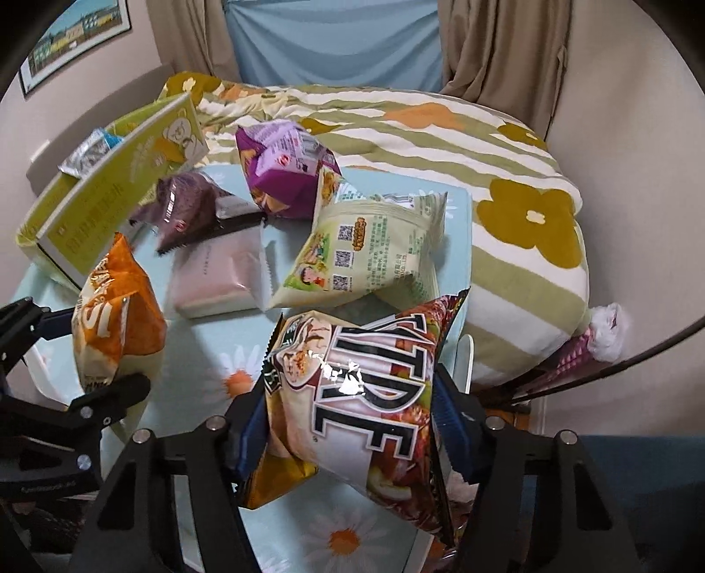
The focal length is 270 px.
viewer distance to the surface at [332, 127]	726mm
depth to the surface at [368, 398]	88mm
real distance the surface at [360, 488] to the surface at [528, 329]	477mm
the surface at [202, 136] depth (from camera)	329mm
straight-line distance the surface at [437, 391] to the surface at [202, 136]	471mm
